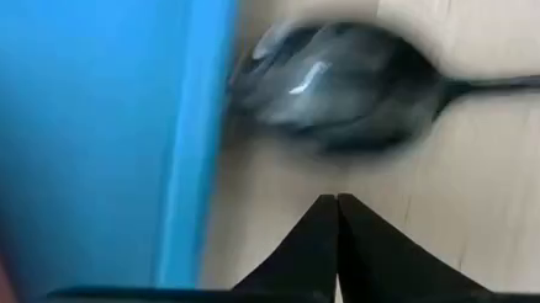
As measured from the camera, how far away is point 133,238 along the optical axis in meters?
0.145

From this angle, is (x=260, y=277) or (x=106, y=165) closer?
(x=260, y=277)

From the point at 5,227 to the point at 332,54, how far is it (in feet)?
0.441

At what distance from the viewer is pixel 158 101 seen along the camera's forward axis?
0.448 feet

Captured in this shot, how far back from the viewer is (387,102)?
116 mm

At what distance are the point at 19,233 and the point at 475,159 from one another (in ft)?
0.527

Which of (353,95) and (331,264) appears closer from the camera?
(331,264)

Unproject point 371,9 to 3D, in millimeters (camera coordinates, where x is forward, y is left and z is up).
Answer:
(116, -30, 42)

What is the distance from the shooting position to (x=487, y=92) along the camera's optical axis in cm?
11.0

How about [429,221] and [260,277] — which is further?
[429,221]

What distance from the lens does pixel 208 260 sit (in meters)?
0.144

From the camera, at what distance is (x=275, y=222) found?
0.133m

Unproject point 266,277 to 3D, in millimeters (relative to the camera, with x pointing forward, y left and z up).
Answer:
(63, 0, -20)

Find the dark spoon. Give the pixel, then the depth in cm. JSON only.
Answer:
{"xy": [331, 85], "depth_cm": 11.9}

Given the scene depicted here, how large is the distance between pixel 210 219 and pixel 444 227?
0.077 meters

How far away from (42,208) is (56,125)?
32 mm

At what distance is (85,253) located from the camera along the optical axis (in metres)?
0.149

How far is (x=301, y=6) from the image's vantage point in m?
0.123
